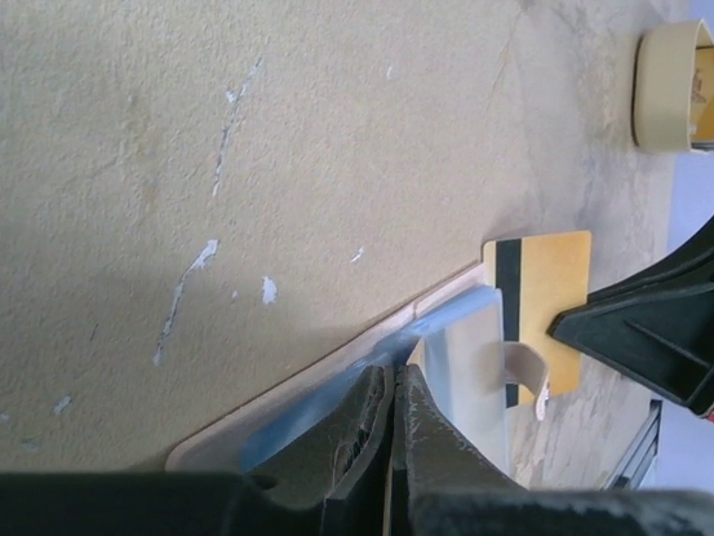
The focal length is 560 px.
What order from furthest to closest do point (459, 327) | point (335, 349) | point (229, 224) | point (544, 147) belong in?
point (544, 147) > point (459, 327) > point (335, 349) > point (229, 224)

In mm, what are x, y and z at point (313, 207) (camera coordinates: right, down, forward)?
(-12, -17, 157)

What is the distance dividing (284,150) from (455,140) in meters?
0.09

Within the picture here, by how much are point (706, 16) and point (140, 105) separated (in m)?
0.72

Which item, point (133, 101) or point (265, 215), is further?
point (265, 215)

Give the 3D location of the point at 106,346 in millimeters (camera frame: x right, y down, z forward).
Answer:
(-49, 16, 116)

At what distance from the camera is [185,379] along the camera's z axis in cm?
13.1

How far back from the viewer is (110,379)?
11.7 centimetres

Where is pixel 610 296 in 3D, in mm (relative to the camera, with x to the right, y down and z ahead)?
(123, 14, 256)

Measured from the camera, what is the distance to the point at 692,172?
24.74 inches

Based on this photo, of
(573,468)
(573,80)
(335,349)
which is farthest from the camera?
(573,468)

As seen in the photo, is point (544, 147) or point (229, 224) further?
point (544, 147)

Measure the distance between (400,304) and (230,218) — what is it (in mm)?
78

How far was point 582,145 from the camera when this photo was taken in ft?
1.11

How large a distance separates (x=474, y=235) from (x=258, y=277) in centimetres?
11.8

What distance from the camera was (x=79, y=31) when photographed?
0.11m

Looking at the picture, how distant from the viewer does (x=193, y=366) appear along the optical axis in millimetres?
132

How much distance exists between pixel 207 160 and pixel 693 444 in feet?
2.46

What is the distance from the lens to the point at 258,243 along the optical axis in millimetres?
144

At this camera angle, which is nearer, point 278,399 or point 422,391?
point 422,391

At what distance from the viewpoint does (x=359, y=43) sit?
0.542 ft

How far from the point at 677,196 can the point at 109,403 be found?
2.279 ft

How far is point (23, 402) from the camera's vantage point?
0.345 feet
